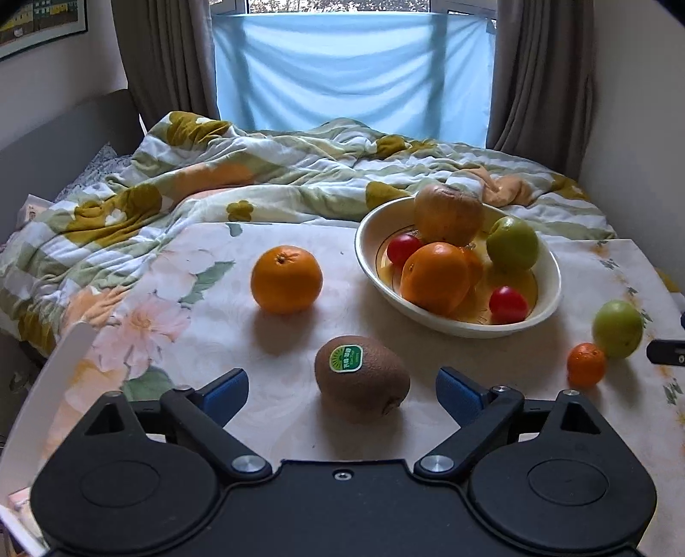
Which way along the image's horizontal axis does the cream bowl at 388,219 need to go to meet the green apple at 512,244? Reply with left or right.
Answer:
right
Judging by the photo, is the brown kiwi more to the left or more to the right than the green apple?
Answer:
left
With the gripper camera view in mind, would the brown kiwi be narrower than 3.5 cm?
Answer:
no
To get to the cloth at 540,109, must the brown kiwi move right or left in the picture?
Answer:
right
From where the camera sits, is the cloth at 540,109 closer or farther than the brown kiwi?
Answer:
farther
